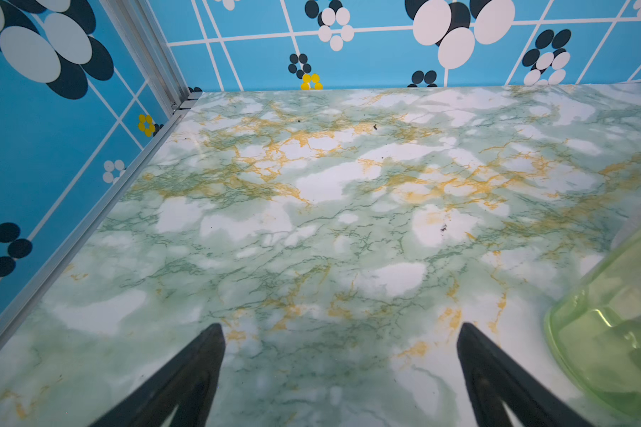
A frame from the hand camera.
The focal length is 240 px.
Input: Is the dimpled pale green tumbler leftwards compared to the claw? (yes/no)
Output: no
Input: How far ahead, along the approach direction, is the dimpled pale green tumbler from the gripper fingers (metres)? No need to be exact.
Output: 0.02 m
